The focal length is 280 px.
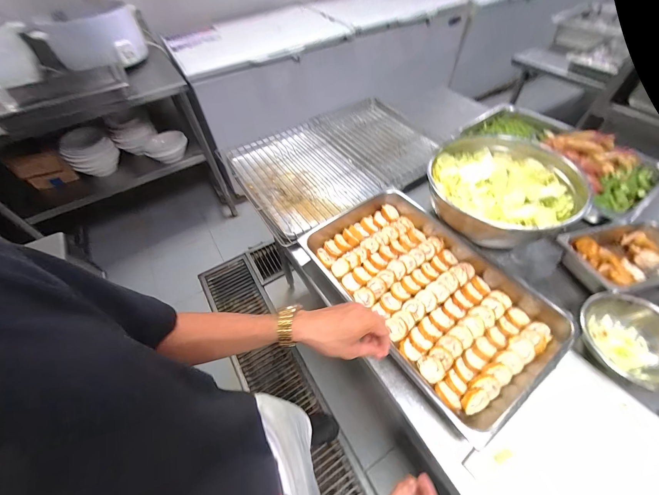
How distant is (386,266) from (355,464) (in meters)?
0.990

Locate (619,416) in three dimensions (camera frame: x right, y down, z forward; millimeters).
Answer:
(517, 300, 504)

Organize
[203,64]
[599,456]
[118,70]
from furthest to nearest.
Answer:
[203,64] → [118,70] → [599,456]

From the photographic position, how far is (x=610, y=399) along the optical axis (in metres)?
0.519

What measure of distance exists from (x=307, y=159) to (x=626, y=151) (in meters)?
0.990

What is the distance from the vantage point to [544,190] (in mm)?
702

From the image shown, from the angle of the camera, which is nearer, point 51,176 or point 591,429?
point 591,429

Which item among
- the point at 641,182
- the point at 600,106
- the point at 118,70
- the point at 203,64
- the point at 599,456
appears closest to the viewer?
the point at 599,456

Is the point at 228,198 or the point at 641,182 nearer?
the point at 641,182

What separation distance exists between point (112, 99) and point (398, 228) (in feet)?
5.267

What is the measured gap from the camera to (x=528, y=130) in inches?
40.99

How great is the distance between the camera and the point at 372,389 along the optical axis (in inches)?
51.41

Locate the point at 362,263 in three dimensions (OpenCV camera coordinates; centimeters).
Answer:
(8.3, 4.0, 70.3)

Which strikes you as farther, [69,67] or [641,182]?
[69,67]

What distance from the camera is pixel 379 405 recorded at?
1.267 metres

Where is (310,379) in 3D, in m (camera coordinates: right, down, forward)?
(-0.091, 0.654, 1.398)

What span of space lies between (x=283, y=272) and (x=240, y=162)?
35.21 inches

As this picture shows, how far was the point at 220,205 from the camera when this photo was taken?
2330mm

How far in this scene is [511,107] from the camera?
3.466 ft

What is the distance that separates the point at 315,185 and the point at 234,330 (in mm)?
614

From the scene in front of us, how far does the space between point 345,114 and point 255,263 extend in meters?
1.182

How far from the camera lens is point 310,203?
2.795ft

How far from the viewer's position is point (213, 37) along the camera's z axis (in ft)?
6.053
